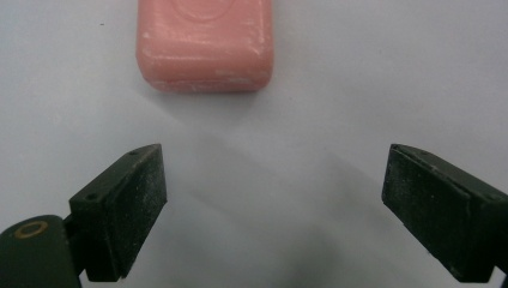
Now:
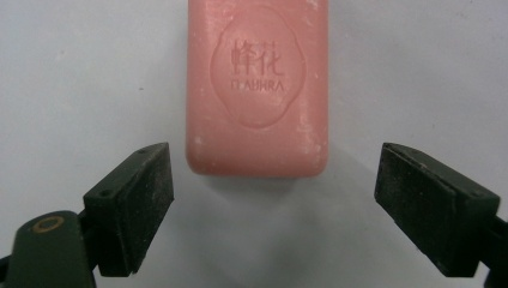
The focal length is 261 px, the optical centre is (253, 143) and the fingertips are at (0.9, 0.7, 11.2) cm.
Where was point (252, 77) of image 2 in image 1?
out of view
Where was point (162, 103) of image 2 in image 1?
[122, 37]
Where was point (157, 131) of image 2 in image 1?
[117, 62]
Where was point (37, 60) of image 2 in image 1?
out of view
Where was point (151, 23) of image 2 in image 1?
out of view
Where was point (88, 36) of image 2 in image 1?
out of view
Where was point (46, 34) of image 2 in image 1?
out of view
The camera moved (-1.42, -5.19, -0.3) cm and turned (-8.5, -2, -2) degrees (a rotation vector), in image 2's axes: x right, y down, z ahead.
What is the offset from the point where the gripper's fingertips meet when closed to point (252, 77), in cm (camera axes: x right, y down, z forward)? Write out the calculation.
In image 1: out of view, so can't triangulate
Depth ≈ 8.8 cm
Right of the camera = (x − centre x) × depth / focal length = (252 − 253) × 8.8 / 261 = 0.0 cm
Down from the camera = (y − centre y) × depth / focal length = (77 − 143) × 8.8 / 261 = -2.2 cm
Offset = (right, down, depth) − fingertips = (0.0, -2.2, 8.8) − (0.9, 0.7, 11.2) = (-0.9, -2.9, -2.4) cm
Is that point where the fingertips would close? no
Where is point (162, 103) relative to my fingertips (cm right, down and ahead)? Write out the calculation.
In image 1: (122, 37)
Lens distortion: small
Without the rotation = (122, 37) rotated by (8.5, 2, 2) degrees = (128, -14)
Parallax in y = -14 − 103 = -117 px
Pixels from centre = -14 − 143 = -157 px
Depth = (focal length × move down − pixels from centre × move ahead) / parallax = (261 × (-5.19) − (-157) × (-0.3)) / (-117) = (-1354.59 − 47.1) / (-117) = -1401.69 / (-117) = 12.0 cm
Right of the camera = (x − centre x) × depth / focal length = (162 − 253) × 12.0 / 261 = -4.2 cm
Down from the camera = (y − centre y) × depth / focal length = (103 − 143) × 12.0 / 261 = -1.8 cm
Offset = (right, down, depth) − fingertips = (-4.2, -1.8, 12.0) − (0.9, 0.7, 11.2) = (-5.1, -2.5, 0.8) cm
Is that point where the fingertips would close? no
